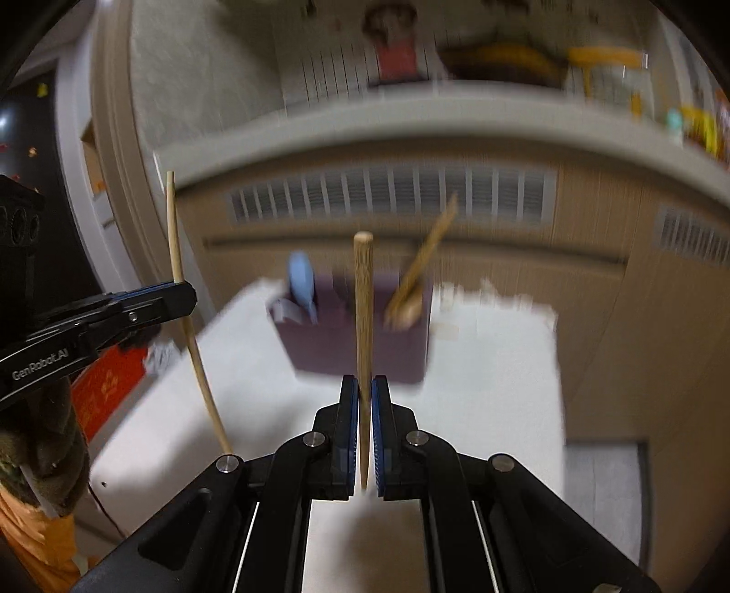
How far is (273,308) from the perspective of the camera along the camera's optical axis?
1.039 feet

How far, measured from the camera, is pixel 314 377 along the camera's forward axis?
356 millimetres

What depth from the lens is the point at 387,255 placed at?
46.0 cm

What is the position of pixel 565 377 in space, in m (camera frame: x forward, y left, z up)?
(0.459, -0.412, -0.141)

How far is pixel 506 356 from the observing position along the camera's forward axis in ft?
1.10

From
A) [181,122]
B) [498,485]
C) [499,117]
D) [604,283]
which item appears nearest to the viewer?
[498,485]

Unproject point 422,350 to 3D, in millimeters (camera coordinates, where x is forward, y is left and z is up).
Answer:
(294, -61, -44)

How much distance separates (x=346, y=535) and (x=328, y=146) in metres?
0.49

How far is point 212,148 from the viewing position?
0.41 m

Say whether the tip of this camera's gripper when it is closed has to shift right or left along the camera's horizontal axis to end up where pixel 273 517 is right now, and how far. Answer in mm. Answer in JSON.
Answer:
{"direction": "left", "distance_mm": 22}

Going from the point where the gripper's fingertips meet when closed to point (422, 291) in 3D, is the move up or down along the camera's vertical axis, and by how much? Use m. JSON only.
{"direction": "up", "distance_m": 0.056}

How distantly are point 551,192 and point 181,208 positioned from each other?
0.76 metres

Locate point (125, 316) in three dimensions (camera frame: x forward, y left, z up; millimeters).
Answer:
(104, 121, -4)

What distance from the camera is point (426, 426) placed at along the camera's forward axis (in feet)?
0.91

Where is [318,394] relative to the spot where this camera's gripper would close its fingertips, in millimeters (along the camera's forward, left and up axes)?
(204, 58, -69)

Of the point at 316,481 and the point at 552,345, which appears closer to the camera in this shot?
the point at 316,481

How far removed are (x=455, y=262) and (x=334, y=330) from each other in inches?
9.16

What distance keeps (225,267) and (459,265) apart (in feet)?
1.74

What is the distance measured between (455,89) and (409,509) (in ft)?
1.50

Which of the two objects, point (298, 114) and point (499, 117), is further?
point (298, 114)

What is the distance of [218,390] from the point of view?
35.1 centimetres

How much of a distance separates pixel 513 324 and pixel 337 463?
1.248 ft

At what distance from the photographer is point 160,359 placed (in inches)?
43.42

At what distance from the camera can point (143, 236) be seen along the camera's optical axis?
1.581ft

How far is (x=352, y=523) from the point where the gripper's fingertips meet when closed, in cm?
17.2

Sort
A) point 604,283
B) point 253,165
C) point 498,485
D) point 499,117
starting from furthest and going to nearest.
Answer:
point 253,165 > point 604,283 > point 499,117 > point 498,485

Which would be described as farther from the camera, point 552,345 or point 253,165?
point 253,165
